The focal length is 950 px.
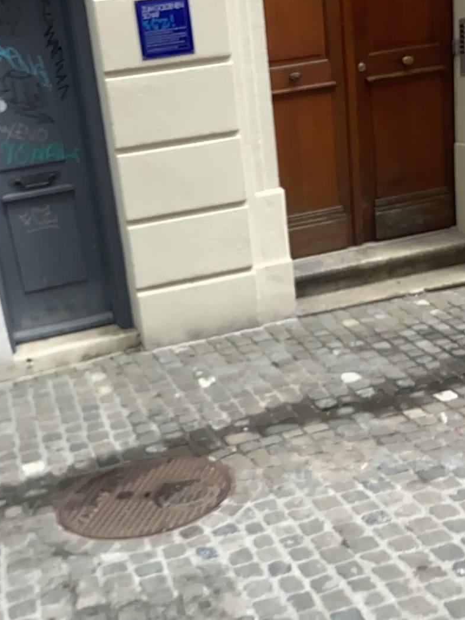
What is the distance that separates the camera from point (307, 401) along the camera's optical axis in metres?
4.35

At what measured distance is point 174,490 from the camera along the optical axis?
12.2ft

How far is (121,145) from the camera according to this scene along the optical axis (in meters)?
4.93

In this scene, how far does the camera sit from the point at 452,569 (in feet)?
9.36

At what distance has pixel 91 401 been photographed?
4.68 m

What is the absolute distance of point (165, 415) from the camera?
444 cm

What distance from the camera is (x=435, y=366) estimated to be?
460 cm

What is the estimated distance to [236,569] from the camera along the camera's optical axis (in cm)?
305

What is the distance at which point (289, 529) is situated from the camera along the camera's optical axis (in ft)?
10.7

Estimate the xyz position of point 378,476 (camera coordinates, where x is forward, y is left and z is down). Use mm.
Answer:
(3554, -549, 630)
